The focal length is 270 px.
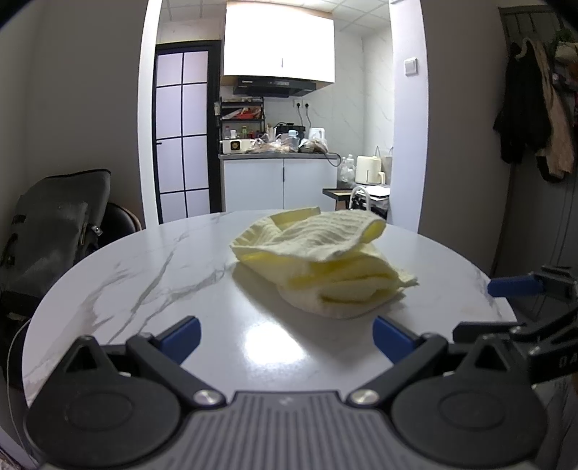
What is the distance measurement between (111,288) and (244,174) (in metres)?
1.89

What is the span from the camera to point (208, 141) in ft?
7.52

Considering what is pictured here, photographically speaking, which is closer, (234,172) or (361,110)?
(234,172)

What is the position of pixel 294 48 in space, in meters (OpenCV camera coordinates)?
(0.073, -1.760, 1.785)

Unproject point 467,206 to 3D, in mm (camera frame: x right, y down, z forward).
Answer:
(997, -264, 1210)

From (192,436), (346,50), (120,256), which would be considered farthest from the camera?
(346,50)

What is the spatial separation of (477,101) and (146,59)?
1.58 meters

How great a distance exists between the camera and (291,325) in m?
0.21

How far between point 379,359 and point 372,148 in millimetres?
2774

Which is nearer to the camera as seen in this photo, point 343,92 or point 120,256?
point 120,256

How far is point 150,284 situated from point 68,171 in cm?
76.0

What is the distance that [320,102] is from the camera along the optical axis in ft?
7.89

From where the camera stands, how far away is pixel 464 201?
1189mm

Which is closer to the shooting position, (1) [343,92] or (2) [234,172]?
(2) [234,172]

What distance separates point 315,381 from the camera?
15.5cm

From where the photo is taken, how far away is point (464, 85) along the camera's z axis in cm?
93.1

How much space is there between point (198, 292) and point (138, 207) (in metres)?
0.69

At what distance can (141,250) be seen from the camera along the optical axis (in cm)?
35.6

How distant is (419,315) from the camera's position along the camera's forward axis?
218mm

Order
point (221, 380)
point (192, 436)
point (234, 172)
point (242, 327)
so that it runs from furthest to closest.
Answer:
point (234, 172) → point (242, 327) → point (221, 380) → point (192, 436)

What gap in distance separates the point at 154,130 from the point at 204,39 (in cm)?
103.9

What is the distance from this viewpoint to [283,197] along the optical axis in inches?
85.93

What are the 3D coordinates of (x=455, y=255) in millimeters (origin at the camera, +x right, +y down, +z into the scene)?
(260, 1, 351)
